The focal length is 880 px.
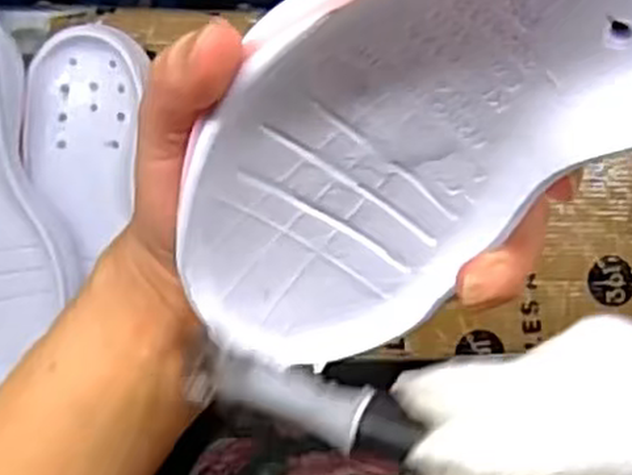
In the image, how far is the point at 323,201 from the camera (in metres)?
0.252

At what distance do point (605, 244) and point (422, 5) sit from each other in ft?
1.414

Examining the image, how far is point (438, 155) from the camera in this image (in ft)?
0.750

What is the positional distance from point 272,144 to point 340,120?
2.2 centimetres

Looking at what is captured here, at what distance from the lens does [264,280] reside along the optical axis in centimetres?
27.5

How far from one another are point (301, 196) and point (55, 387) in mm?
101

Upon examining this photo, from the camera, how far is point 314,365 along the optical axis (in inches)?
11.00

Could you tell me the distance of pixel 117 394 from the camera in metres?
0.289

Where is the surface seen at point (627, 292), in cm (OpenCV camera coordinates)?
(21.2, 3.8, 57.9)

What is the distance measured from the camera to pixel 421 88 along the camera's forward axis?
0.213 m

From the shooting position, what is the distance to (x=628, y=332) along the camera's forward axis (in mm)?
237

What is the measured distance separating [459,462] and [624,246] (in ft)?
1.375

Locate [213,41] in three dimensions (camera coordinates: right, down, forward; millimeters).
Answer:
(-23, -45, 203)

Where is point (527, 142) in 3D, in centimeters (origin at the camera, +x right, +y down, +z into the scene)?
(5.1, -2.3, 20.7)

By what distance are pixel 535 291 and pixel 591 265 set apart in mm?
43

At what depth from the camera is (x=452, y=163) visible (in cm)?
22.9

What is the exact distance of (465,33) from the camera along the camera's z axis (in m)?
0.193

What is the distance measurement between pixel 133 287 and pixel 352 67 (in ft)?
0.383
